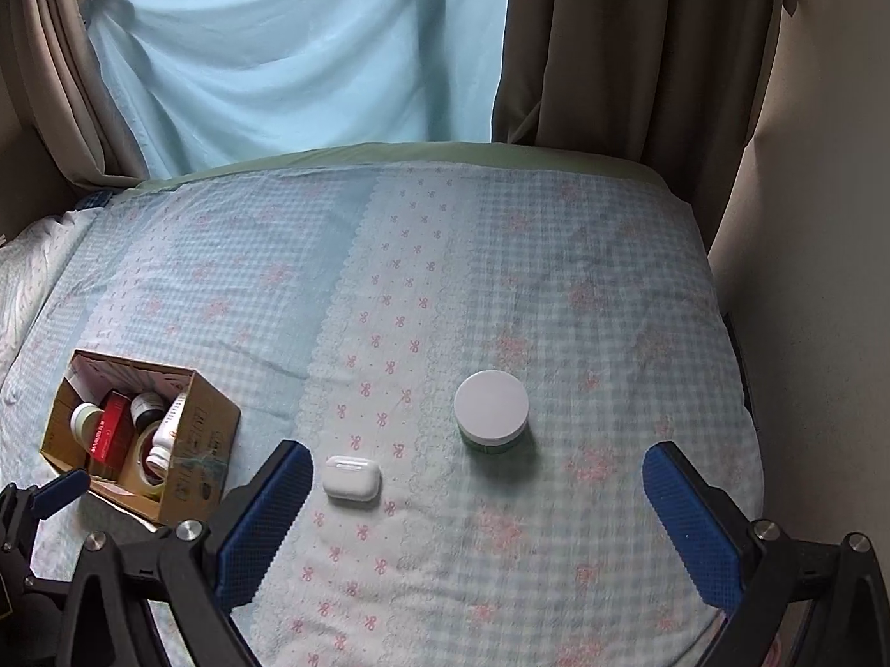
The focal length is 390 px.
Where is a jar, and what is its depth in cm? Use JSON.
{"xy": [491, 409], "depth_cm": 34.5}
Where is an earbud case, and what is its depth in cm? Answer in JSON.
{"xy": [352, 476], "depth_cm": 35.1}
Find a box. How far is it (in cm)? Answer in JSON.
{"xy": [203, 441], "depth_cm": 33.3}
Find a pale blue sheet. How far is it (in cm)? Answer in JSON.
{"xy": [296, 32], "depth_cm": 65.0}
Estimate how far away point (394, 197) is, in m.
0.594
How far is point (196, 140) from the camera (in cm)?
89.4
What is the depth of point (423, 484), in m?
0.360
